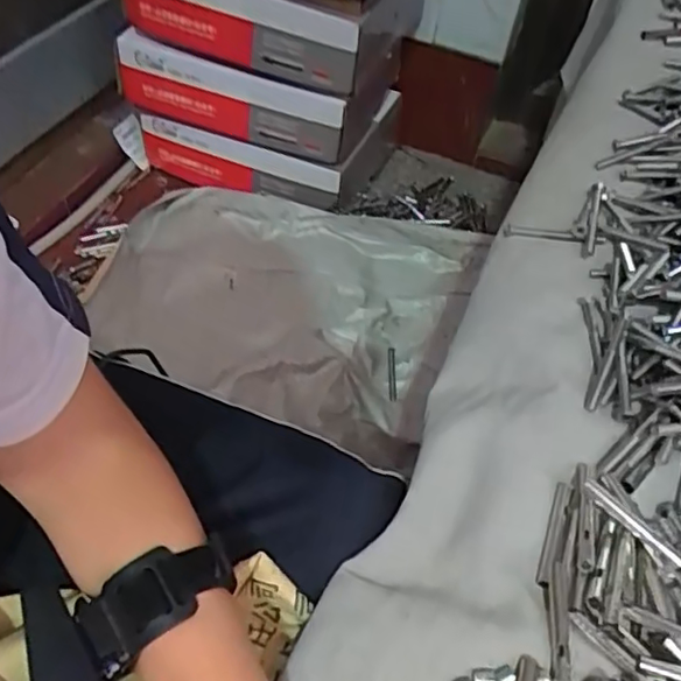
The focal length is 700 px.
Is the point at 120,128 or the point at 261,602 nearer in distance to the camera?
the point at 261,602

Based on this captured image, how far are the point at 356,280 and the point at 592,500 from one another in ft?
2.126

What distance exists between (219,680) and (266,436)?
0.175 meters

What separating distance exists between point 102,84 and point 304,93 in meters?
0.425

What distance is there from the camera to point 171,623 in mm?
315

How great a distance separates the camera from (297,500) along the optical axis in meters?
0.422

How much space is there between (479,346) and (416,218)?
70.1 cm

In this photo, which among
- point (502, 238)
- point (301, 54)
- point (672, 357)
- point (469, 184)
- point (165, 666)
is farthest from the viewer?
point (469, 184)

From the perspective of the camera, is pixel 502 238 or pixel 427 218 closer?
pixel 502 238

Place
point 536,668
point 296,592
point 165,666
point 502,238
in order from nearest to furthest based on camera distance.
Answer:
point 165,666 → point 536,668 → point 296,592 → point 502,238

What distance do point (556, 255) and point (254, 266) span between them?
52.2 cm

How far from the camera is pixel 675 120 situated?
672 millimetres

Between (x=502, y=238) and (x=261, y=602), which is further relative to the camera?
(x=502, y=238)

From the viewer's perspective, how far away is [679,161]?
2.070 ft

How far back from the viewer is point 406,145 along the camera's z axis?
4.442 ft

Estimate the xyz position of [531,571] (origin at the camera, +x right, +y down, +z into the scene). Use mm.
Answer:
(108, 131, 396)

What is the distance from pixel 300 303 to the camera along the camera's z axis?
980mm

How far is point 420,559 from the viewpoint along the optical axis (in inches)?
15.84

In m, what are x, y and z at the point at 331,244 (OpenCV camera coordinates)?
(-0.013, -0.143, 1.043)

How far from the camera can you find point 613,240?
1.866ft

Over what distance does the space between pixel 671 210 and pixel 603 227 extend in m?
0.062

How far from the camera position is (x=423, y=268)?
1.051m

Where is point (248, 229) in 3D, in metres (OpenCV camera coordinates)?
(-0.136, -0.166, 1.043)
